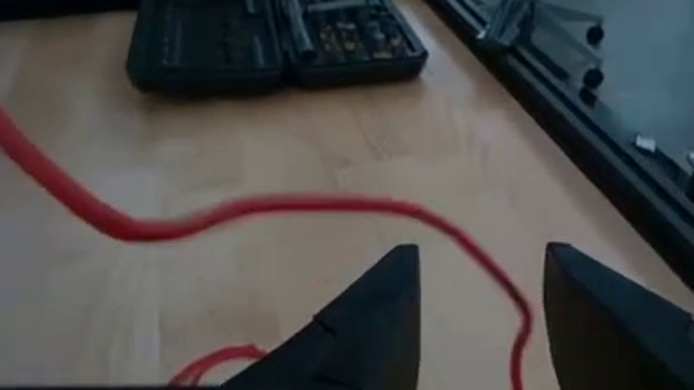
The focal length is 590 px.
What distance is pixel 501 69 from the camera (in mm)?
379

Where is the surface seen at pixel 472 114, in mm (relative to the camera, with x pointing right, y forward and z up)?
(78, 352, 49)

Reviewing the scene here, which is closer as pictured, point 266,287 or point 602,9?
point 266,287

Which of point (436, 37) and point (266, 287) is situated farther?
point (436, 37)

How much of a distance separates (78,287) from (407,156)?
0.549ft

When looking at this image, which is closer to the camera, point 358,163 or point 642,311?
point 642,311

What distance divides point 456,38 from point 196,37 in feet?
0.62

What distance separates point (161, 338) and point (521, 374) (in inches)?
5.36

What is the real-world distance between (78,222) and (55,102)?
0.12m

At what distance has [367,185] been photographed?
303 mm

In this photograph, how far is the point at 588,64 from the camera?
6.379 ft

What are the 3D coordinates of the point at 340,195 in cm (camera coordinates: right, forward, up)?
(-0.2, 29.7, 0.0)

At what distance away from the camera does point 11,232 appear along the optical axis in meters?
0.28

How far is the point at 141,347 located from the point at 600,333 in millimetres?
195

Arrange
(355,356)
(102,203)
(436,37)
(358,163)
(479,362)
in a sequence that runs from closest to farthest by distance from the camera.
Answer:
(355,356) < (479,362) < (102,203) < (358,163) < (436,37)

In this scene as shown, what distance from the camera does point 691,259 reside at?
238 millimetres

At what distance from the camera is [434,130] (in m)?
0.34

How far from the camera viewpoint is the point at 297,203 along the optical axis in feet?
0.96

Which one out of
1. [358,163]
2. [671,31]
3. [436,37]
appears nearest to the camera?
[358,163]

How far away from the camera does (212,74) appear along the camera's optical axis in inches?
14.18

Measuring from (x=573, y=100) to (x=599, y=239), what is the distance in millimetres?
97

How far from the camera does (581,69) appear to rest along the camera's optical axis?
1958 mm

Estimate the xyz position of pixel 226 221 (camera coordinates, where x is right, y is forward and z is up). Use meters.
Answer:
(-0.055, 0.285, -0.012)
